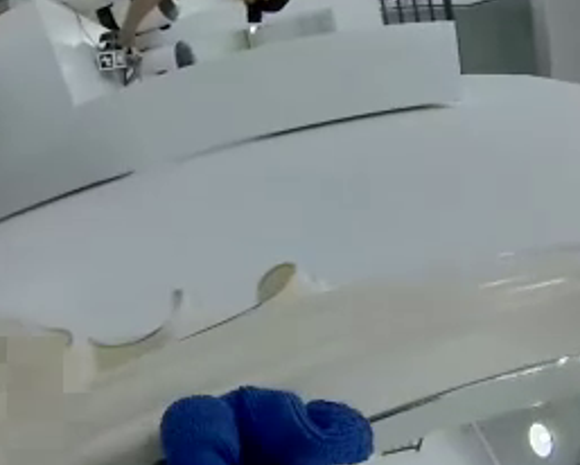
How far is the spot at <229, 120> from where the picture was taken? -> 0.977 m.
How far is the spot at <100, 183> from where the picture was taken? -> 0.968 m.
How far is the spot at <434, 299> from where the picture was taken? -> 0.148 m.
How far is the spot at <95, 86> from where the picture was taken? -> 1.040 m.
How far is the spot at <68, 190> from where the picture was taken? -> 0.954 m.
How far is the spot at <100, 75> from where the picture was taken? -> 1.090 m.
